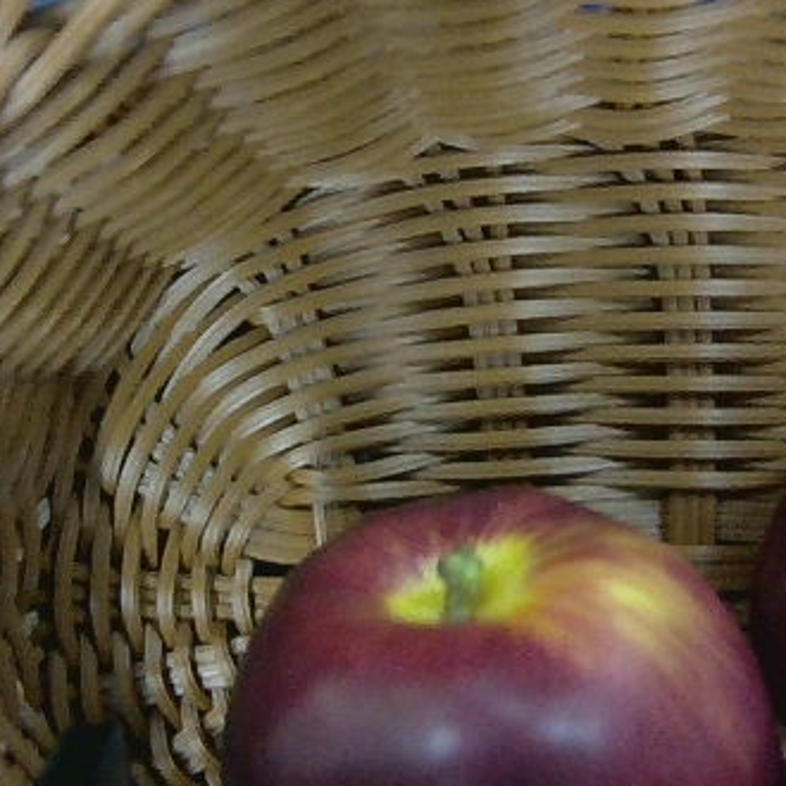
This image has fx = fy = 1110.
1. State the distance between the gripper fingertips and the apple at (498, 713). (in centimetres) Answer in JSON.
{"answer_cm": 4}
